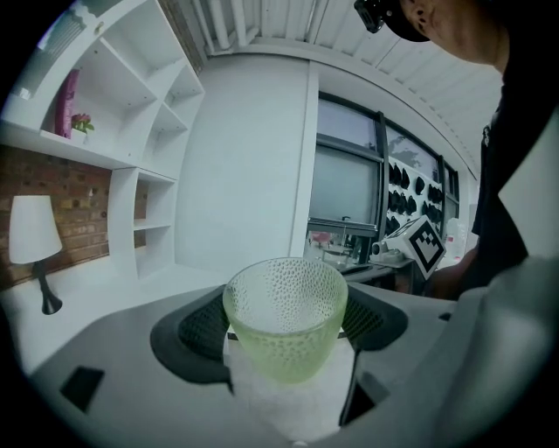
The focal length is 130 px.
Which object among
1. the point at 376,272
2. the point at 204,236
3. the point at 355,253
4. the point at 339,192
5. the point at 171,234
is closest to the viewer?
the point at 376,272

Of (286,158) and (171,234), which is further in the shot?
(286,158)

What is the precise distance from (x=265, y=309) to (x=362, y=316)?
0.239 ft

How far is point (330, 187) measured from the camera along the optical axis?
4.014 feet

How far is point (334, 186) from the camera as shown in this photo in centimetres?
122.8

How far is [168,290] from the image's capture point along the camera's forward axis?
1.363ft

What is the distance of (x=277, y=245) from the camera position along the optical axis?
877 mm

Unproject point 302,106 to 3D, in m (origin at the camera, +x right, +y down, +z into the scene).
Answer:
(0.170, -0.917, 0.836)

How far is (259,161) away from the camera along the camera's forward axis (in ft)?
2.719

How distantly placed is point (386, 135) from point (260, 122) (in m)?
1.509

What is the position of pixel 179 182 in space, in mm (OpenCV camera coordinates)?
(-710, -279, 768)

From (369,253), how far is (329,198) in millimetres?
785

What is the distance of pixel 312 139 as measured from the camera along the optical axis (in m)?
0.849

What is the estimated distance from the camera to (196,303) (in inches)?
2.10

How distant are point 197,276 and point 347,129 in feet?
6.233

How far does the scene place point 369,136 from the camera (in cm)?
126.5

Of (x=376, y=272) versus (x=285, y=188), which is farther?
(x=285, y=188)

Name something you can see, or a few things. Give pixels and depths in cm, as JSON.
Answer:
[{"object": "cup", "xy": [286, 315], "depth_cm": 9.9}]
